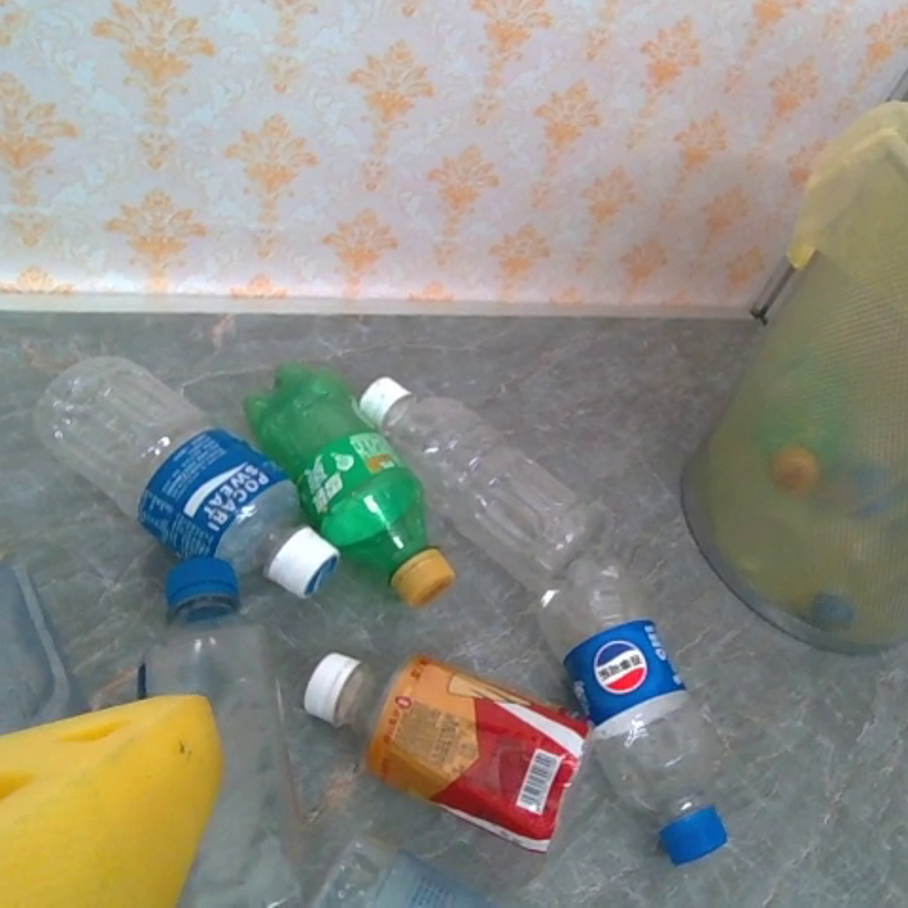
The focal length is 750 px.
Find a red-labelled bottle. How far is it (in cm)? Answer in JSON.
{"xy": [473, 748], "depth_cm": 31.8}
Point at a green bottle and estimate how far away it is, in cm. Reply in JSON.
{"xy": [350, 496], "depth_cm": 39.1}
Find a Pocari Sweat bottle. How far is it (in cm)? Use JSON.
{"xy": [209, 496], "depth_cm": 35.2}
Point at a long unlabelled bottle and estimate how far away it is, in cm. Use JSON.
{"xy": [483, 488], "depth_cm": 43.3}
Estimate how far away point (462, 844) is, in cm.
34.5
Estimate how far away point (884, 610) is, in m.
0.479
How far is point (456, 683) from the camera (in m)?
0.337
